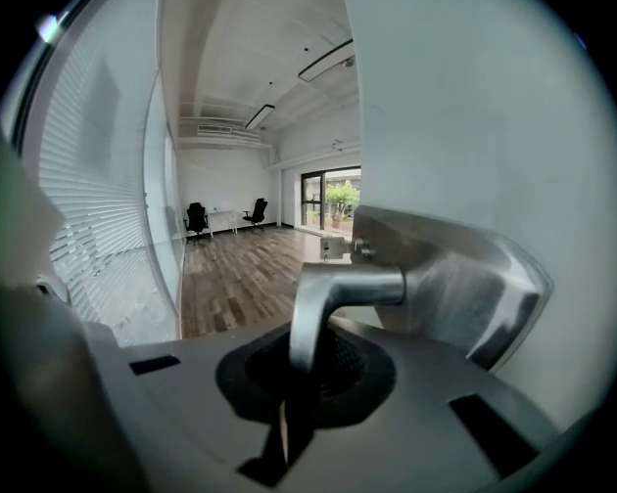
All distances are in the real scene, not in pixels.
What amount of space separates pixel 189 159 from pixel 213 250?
9.259 ft

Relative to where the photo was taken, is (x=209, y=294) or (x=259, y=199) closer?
(x=209, y=294)

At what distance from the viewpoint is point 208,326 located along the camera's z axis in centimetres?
114.4

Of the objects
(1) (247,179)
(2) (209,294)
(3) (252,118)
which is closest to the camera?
(2) (209,294)

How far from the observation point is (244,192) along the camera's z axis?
14.205 feet

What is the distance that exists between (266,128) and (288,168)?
1.460 metres

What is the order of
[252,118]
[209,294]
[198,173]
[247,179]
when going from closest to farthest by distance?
[209,294] → [252,118] → [198,173] → [247,179]

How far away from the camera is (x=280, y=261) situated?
8.295 feet

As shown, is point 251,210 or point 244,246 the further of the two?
point 251,210

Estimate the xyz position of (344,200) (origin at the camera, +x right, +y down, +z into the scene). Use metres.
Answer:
(0.904, -1.173, 3.568)

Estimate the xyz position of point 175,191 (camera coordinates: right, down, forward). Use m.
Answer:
(-3.018, -1.233, 2.559)

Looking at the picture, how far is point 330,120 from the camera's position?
2.749 metres

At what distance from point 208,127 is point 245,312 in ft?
15.440

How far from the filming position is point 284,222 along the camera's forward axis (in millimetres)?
5139

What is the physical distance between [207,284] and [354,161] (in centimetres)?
355.4

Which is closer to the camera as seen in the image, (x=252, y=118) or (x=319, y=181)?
(x=252, y=118)

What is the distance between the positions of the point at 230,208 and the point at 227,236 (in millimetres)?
921

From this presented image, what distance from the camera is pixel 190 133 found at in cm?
274.6

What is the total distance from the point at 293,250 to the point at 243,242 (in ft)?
4.520

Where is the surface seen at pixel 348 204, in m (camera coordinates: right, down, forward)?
(0.988, -1.034, 3.524)

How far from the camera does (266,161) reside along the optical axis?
4.586 m

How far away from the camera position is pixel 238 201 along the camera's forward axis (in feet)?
14.004

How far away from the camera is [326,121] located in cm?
282.2
